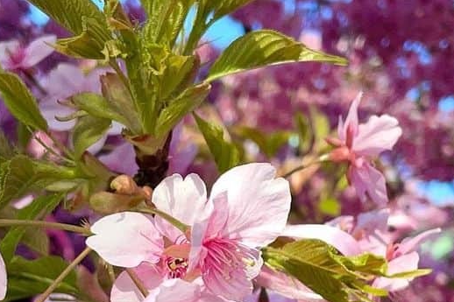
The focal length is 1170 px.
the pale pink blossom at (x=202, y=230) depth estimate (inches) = 8
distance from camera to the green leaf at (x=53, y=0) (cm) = 25
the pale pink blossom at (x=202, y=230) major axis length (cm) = 4
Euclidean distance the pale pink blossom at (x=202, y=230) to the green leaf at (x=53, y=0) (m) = 0.07
